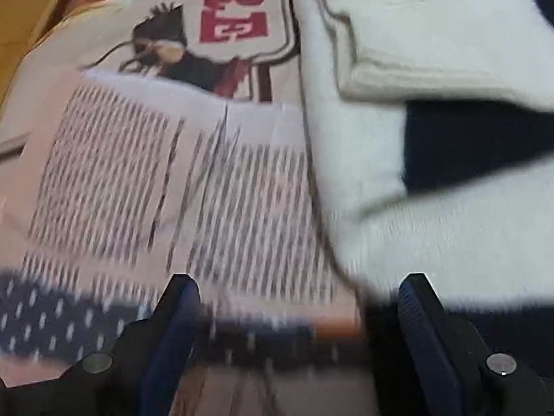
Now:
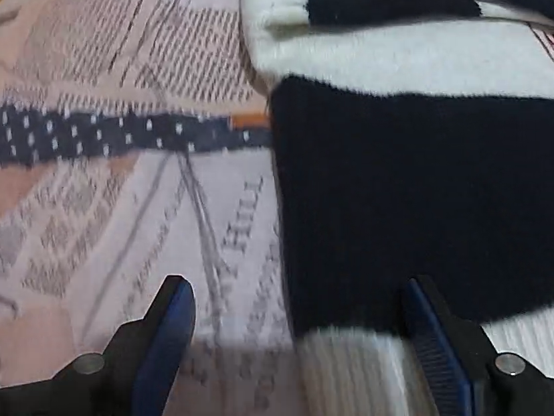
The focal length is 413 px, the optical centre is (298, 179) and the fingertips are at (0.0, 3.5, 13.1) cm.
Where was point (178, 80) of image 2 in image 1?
[241, 264]
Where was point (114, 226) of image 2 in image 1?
out of view
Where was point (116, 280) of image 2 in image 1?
out of view
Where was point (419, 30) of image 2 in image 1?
[530, 181]
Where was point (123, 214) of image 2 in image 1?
out of view
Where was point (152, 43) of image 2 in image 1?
[199, 208]
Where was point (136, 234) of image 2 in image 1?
out of view
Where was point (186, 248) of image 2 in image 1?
out of view
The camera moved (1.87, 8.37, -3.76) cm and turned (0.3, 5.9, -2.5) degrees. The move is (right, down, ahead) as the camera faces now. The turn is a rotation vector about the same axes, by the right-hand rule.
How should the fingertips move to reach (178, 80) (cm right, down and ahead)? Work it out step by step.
In image 1: (241, 264)
Lens distortion: small
Corrected for the turn = (241, 264) rotated by (-0.3, -5.9, 2.5) degrees = (193, 264)
Parallax in y = 264 - 80 = 184 px
Pixels from centre = 264 - 179 = 85 px
Depth = (focal length · move down - pixels from centre · move ahead) / parallax = (413 · 8.37 - 85 · (-3.76)) / 184 = (3456.81 - (-319.6)) / 184 = 3776.41 / 184 = 20.5 cm
Right of the camera ≈ -6.3 cm
Down from the camera ≈ -5.2 cm
Offset = (right, down, depth) - fingertips = (-6.3, -5.2, 20.5) - (0.0, 3.5, 13.1) = (-6.3, -8.7, 7.4) cm
Between the fingers? no
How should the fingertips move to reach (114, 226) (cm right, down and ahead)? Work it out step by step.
In image 1: out of view, so can't triangulate
Estimated depth ≈ 15.5 cm
Right of the camera ≈ -7.5 cm
Down from the camera ≈ 1.9 cm
Offset = (right, down, depth) - fingertips = (-7.5, 1.9, 15.5) - (0.0, 3.5, 13.1) = (-7.5, -1.6, 2.4) cm
Between the fingers? no
